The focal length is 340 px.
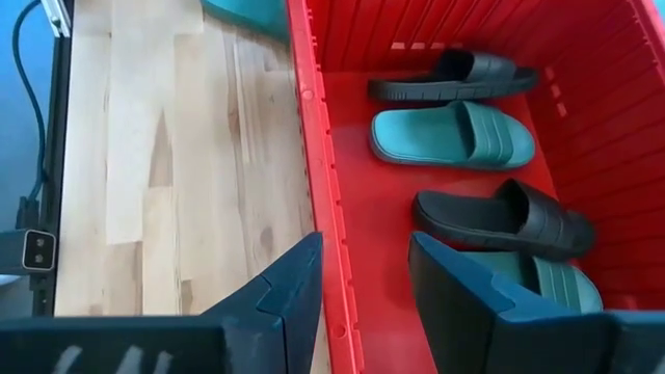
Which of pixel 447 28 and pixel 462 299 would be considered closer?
pixel 462 299

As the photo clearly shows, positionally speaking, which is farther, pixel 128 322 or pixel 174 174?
pixel 174 174

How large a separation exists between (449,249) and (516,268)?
44.0 cm

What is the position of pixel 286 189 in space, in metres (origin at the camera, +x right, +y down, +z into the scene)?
(-0.074, 0.002, 0.487)

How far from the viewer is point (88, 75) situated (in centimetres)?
50.1

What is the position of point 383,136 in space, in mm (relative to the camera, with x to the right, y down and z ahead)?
(67, -75, 488)

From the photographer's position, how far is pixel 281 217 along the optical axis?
47.1 cm

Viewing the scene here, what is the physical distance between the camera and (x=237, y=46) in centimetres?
55.2

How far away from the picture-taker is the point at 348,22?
44.7cm

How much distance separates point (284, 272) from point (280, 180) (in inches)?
16.63

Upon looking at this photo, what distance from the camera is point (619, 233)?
44.2 centimetres

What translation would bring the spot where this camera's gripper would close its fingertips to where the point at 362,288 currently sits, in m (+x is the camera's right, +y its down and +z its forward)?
(0.022, 0.114, 0.339)

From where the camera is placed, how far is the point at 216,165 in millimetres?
484

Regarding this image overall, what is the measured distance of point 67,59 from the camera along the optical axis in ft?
1.656

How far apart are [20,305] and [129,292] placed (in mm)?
127

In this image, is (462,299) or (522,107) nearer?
(462,299)

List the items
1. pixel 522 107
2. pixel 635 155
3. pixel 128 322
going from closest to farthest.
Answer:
pixel 128 322 < pixel 635 155 < pixel 522 107

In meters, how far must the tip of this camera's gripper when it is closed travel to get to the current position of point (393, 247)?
0.372

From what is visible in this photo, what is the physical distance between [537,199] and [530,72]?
20.8 centimetres

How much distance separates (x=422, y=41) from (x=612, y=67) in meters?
0.249

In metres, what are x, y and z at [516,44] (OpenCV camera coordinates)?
(0.285, -0.230, 0.533)

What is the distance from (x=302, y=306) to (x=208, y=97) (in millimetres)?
513

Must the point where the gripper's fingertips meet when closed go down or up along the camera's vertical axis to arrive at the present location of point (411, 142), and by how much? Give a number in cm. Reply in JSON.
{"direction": "up", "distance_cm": 8.5}

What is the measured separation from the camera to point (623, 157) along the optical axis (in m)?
0.430

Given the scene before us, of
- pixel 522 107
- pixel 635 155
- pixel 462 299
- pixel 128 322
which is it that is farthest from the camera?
pixel 522 107

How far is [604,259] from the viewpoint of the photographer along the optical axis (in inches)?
18.31

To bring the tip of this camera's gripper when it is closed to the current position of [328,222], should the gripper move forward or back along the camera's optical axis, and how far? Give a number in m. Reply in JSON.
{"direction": "forward", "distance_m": 0.157}
